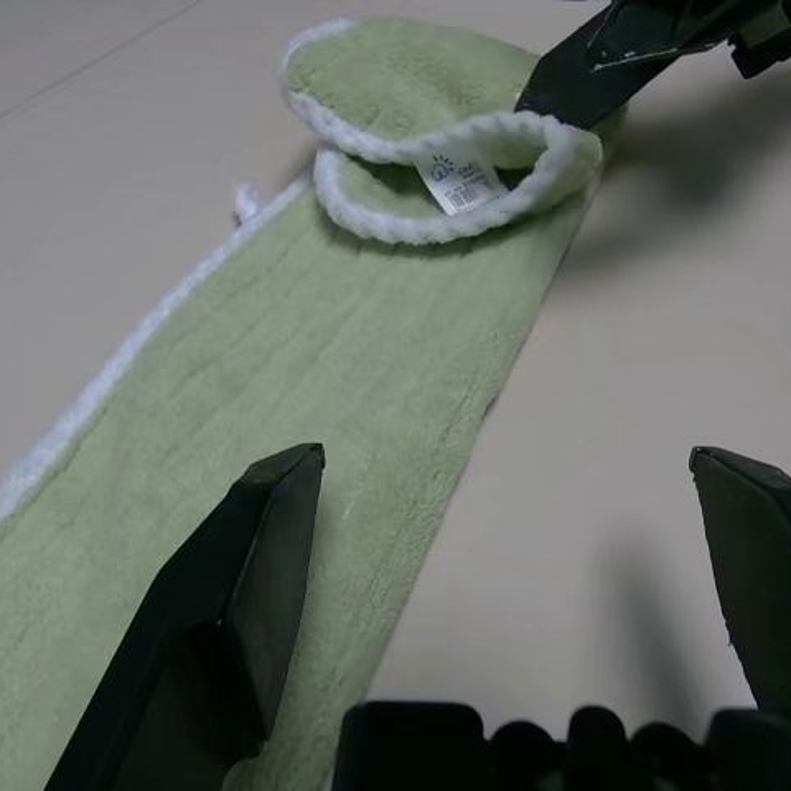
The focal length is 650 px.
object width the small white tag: 0.9 in
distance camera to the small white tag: 9.6 in
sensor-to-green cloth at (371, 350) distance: 8.4 in
